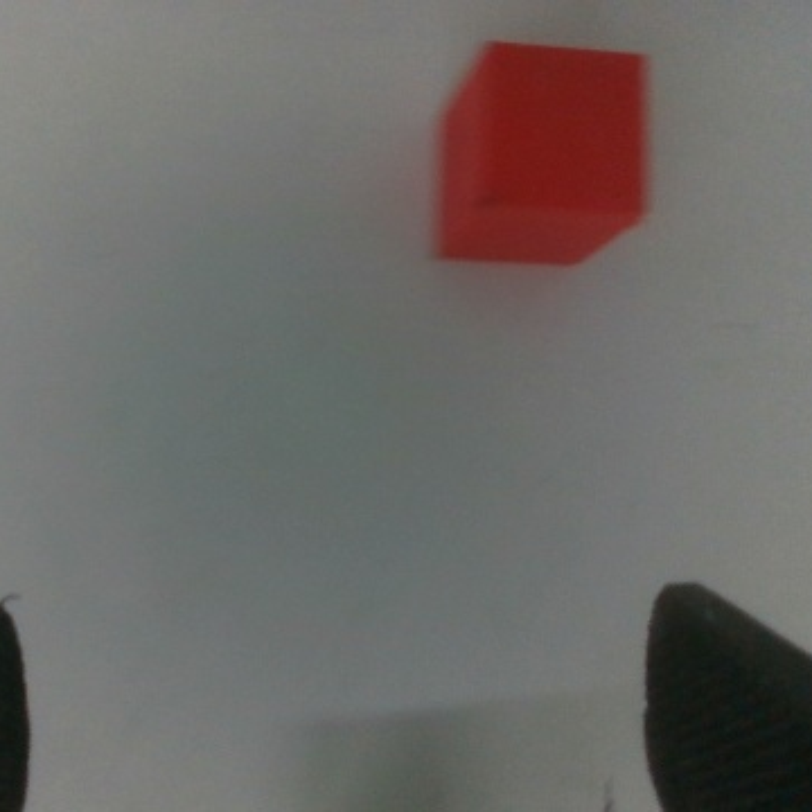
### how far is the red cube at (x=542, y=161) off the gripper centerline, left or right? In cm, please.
It comes to 6.4 centimeters right.

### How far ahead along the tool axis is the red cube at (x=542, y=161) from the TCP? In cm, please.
The red cube at (x=542, y=161) is 19.6 centimeters ahead.

